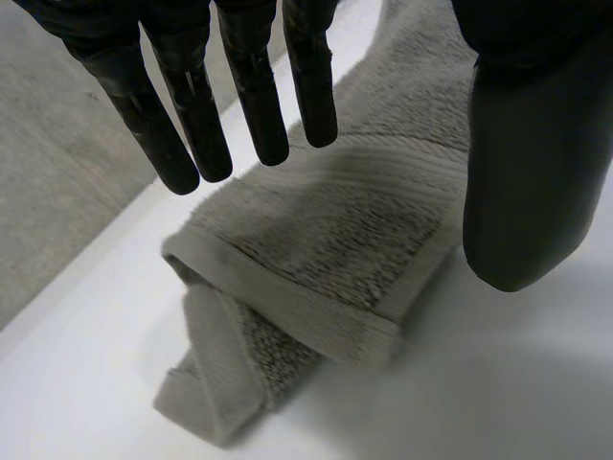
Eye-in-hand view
* **point [128, 190] rearward offset from point [397, 44] (cm):** 40.7
* **distance from camera to point [67, 124] (cm):** 55.7
* **point [73, 217] distance to camera (cm):** 56.7
* **measured depth of point [70, 106] (cm):** 55.8
* **point [28, 37] camera distance (cm):** 52.3
* **point [51, 295] distance to camera (cm):** 48.2
